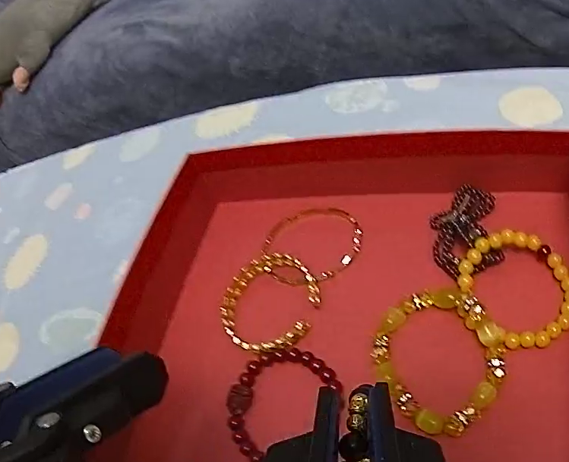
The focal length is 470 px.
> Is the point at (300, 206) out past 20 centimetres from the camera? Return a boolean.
True
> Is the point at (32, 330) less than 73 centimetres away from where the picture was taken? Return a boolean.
True
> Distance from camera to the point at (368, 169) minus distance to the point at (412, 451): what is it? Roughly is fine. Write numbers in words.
Nineteen centimetres.
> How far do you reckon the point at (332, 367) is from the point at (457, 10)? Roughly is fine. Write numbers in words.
Sixty-six centimetres.
